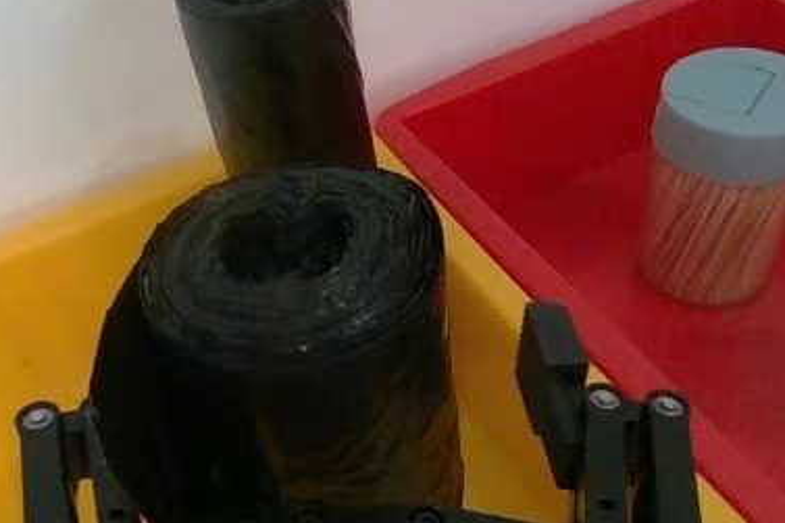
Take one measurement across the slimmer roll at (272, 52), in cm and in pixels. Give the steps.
Physical span ≈ 3.8 cm
Edges: (195, 66), (353, 39)
Span in pixels = √((353 − 195)² + (66 − 39)²) = 160 px
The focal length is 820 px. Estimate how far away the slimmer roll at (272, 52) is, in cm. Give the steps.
Depth = focal length × physical span / span in pixels = 820 × 3.8 / 160 = 19.5 cm
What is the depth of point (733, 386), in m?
0.281
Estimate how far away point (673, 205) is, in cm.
28.2
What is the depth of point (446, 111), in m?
0.315
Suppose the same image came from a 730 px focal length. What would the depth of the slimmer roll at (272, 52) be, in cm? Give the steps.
Depth = focal length × physical span / span in pixels = 730 × 3.8 / 160 = 17.3 cm
